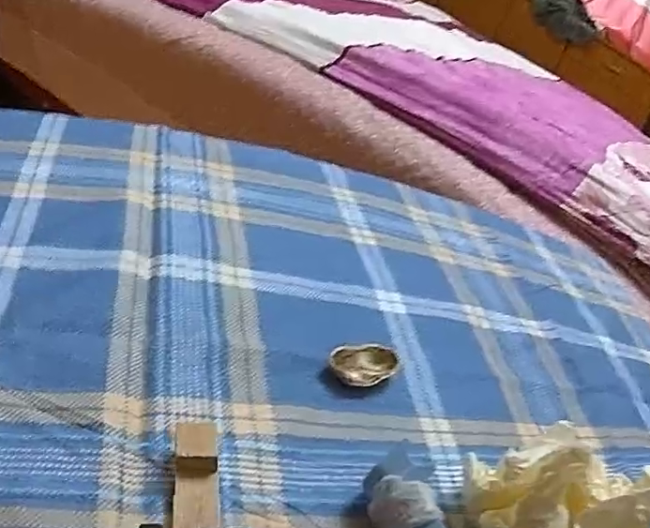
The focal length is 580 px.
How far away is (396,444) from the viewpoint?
178mm

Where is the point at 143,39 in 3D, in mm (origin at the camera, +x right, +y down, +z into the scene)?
(-312, -436, 996)

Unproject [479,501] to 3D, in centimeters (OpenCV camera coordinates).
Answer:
(4.5, 6.3, 14.7)

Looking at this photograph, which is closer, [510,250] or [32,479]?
[32,479]

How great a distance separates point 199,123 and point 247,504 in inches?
35.87

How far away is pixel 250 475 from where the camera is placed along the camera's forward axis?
147 mm

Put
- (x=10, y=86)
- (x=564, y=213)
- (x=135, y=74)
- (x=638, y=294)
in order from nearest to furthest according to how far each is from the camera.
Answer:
(x=638, y=294), (x=564, y=213), (x=135, y=74), (x=10, y=86)

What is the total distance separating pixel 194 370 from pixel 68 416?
0.04 m

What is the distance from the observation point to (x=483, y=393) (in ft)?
0.71

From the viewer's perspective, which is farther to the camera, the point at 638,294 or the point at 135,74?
the point at 135,74

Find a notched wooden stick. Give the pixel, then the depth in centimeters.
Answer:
(190,526), 12.1 centimeters

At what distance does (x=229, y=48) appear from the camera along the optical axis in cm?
93.6

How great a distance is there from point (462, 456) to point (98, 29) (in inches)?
45.19

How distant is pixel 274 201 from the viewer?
0.28m

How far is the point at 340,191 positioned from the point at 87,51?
1015 mm

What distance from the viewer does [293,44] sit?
3.145ft

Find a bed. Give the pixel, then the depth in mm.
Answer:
(397, 57), 952 mm

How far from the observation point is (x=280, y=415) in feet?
0.55

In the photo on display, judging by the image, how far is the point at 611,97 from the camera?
266.6 cm
